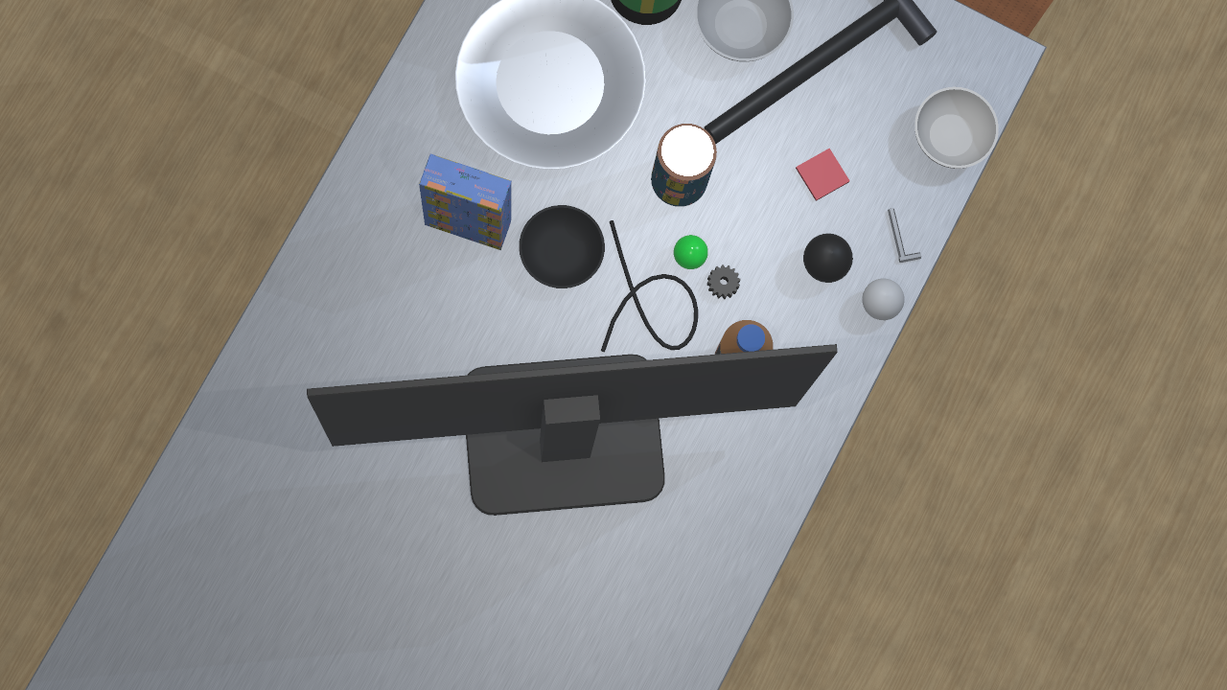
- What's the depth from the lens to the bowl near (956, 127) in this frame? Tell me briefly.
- The bowl near (956, 127) sits about 2.60 m away.
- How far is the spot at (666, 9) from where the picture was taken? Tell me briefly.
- Maybe 2.58 m.
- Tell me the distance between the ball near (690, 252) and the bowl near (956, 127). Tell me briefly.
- 0.36 m
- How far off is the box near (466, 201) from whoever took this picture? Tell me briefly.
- Roughly 2.38 m.
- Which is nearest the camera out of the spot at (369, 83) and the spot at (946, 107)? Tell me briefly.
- The nearer one is the spot at (946, 107).
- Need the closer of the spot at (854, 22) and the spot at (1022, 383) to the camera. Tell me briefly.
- the spot at (854, 22)
